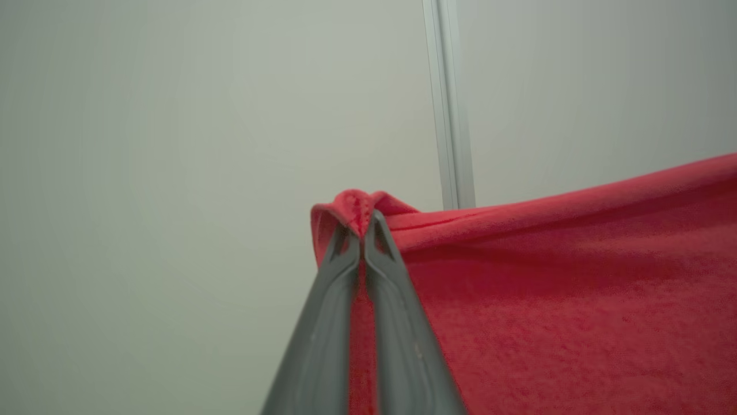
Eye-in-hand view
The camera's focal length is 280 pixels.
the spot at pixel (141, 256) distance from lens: 49.1 centimetres
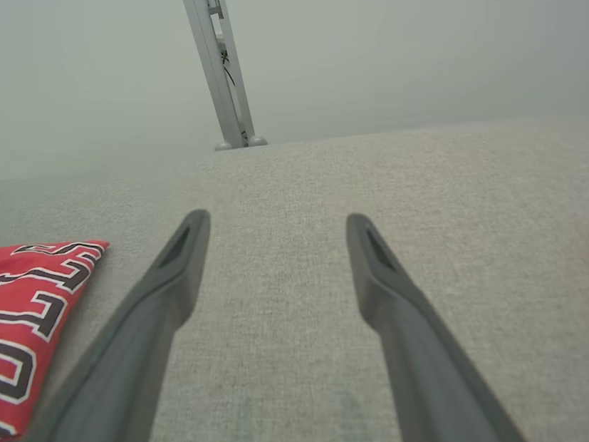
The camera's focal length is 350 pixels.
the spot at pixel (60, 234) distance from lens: 29.8 centimetres
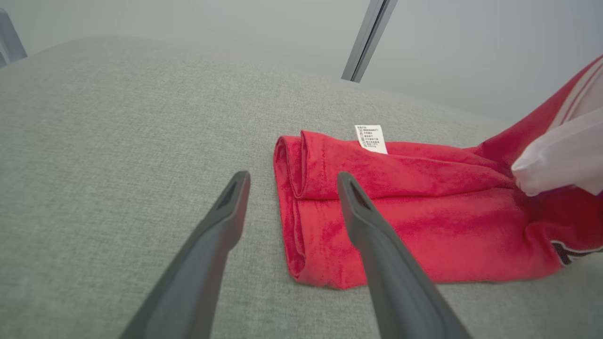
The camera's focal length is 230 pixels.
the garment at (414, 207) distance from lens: 17.8 centimetres
